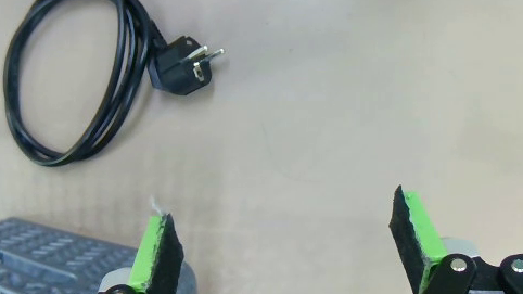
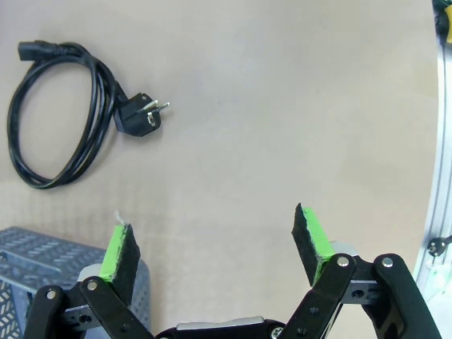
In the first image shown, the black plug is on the left.
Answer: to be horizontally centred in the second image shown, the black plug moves right.
